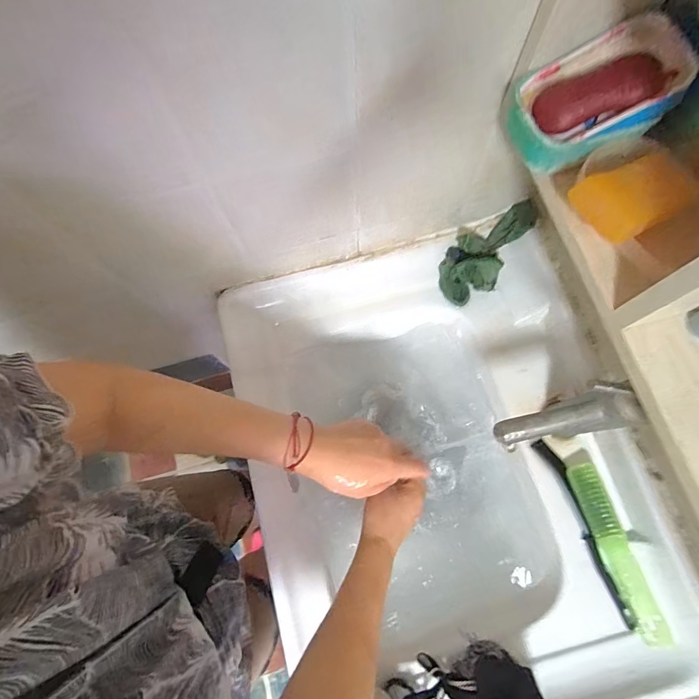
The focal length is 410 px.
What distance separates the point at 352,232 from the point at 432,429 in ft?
0.987

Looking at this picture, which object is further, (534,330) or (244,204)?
(534,330)

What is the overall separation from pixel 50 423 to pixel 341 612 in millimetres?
295

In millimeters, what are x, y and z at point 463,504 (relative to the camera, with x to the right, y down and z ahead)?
(162, 221, 589)

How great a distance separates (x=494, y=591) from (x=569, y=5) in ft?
2.015

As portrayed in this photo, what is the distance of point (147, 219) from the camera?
1.380 feet

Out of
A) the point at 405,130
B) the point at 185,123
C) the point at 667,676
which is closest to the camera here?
the point at 185,123

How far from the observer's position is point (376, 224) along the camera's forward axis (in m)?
0.552

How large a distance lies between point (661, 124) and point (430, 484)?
1.540 feet

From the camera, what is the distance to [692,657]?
1.485 ft

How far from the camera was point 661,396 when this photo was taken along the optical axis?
1.044ft

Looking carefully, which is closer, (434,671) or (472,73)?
(472,73)

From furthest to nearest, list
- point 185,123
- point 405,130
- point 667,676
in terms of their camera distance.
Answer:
point 667,676 > point 405,130 > point 185,123

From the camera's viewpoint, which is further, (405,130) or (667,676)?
(667,676)

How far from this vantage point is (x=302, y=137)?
0.383 metres

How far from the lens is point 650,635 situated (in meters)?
0.475

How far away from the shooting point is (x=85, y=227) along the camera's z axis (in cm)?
40.9

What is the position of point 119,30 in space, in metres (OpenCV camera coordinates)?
(-0.148, -0.206, 0.267)

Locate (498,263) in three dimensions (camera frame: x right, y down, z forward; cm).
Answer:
(20.7, -11.9, 57.3)

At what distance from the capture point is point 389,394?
0.617 metres

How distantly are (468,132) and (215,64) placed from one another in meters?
0.254

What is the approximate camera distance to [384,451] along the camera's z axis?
42.0cm

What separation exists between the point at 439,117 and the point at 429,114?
12 mm
